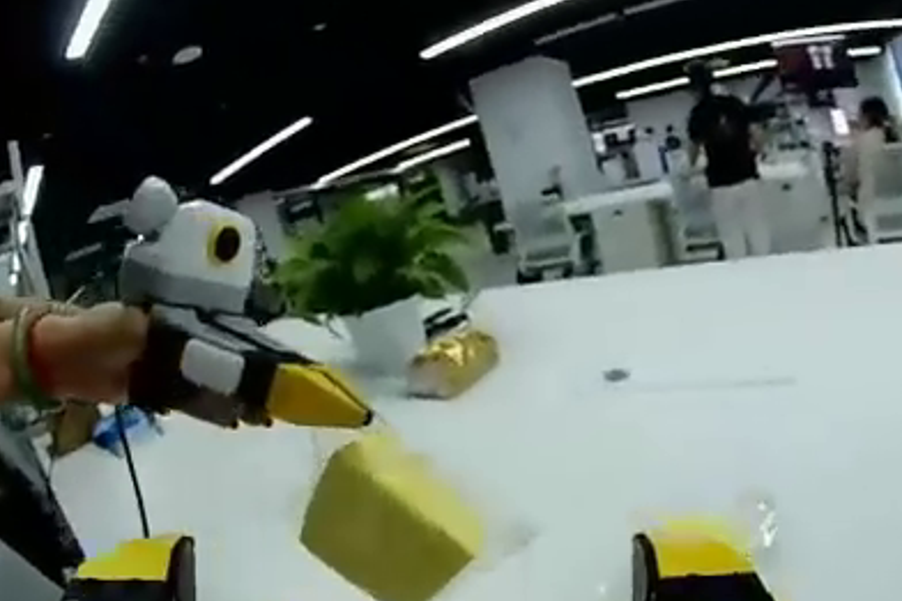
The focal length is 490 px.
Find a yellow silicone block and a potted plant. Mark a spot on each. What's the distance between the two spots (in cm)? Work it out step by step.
Yellow silicone block: at (380, 521), depth ≈ 22.7 cm
Potted plant: at (367, 268), depth ≈ 83.6 cm
Offset in the image plane ≈ 21.2 cm
Depth offset = 83.6 - 22.7 = 60.9 cm
Straight-line distance = sqrt(offset in the image plane^2 + depth offset^2) = sqrt(21.2^2 + 60.9^2) = 64.5 cm
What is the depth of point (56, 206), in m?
4.15
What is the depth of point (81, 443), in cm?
107.0
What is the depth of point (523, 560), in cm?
35.1
